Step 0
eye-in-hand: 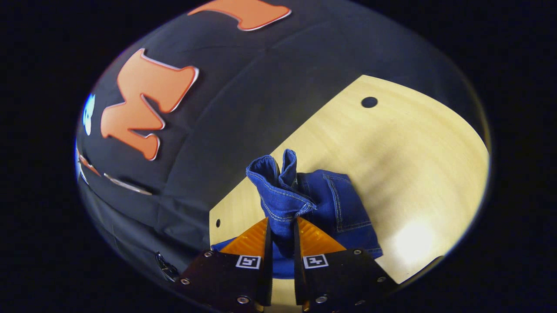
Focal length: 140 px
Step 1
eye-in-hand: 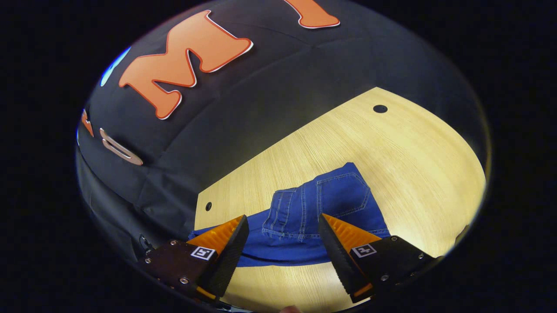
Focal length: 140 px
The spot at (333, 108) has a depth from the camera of 493 mm.
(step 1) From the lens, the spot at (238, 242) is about 99 mm away.
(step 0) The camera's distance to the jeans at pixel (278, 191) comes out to 114 mm.
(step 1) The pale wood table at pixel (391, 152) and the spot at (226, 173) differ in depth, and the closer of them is the pale wood table at pixel (391, 152).
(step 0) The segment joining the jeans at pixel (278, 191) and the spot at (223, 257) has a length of 75 mm.
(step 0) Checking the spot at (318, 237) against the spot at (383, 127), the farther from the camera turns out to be the spot at (383, 127).
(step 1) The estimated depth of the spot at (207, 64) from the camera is 233 mm.
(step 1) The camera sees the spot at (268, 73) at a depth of 312 mm.
